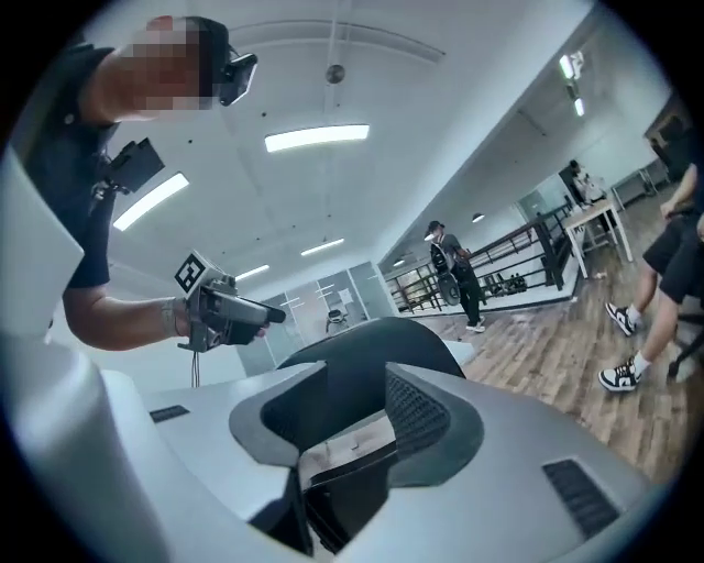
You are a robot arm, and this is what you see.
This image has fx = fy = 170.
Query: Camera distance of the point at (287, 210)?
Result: Depth: 354.4 cm.
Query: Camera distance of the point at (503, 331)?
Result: Depth: 153.3 cm.
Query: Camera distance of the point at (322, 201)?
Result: Depth: 371.1 cm.
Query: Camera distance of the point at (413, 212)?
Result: Depth: 322.3 cm.
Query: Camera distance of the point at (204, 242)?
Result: Depth: 314.1 cm.
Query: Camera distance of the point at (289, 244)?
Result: Depth: 485.4 cm.
